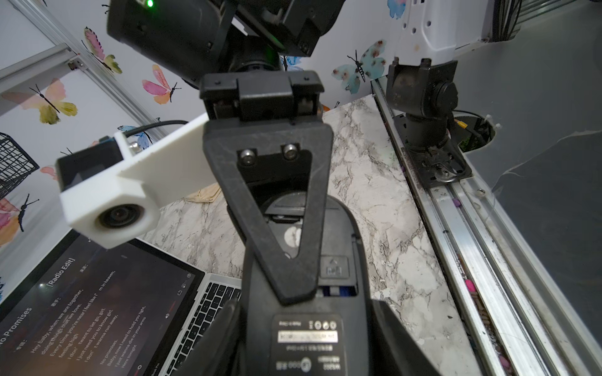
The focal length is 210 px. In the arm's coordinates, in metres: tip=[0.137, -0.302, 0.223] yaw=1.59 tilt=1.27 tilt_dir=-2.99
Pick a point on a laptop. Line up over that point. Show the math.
Laptop: pixel (107, 312)
Where the gripper would land: (303, 311)
Offset right in the picture ≈ -0.344 m
Offset up in the picture ≈ 0.064 m
Picture right, in the arm's axes = (cos(yaw), sin(yaw)) = (cos(1.59), sin(1.59)) = (-0.019, 1.000)
Picture up, in the arm's axes = (-sin(yaw), cos(yaw)) = (-1.000, -0.019)
Move = offset right × picture right + offset up × picture up = -0.344 × (-0.019, 1.000) + 0.064 × (-1.000, -0.019) = (-0.057, -0.345) m
Goal = tip + move = (0.137, -0.302) + (-0.057, -0.345) = (0.080, -0.647) m
Distance to move = √((-0.057)² + (-0.345)²) = 0.350 m
Lined up to begin with (within 0.02 m)? 0.350 ≥ 0.02, so no
